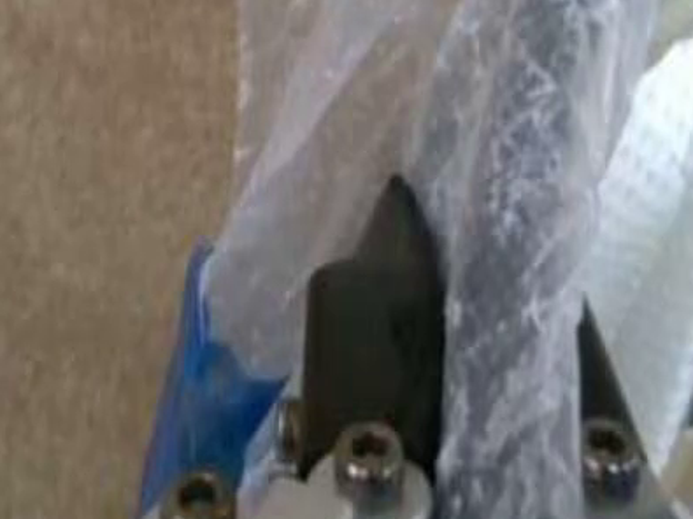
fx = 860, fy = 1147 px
Compare the depth of the point at <25, 149> and the point at <560, 125>; which is closer to the camera?
Options: the point at <25, 149> | the point at <560, 125>
-> the point at <560, 125>
Which of these two is further from the camera: the point at <116, 370>, the point at <507, 128>?
Options: the point at <507, 128> | the point at <116, 370>
-> the point at <116, 370>
Tell me the distance between the camera and the point at <321, 55>.
Options: 5 in | 3 in
-> 5 in
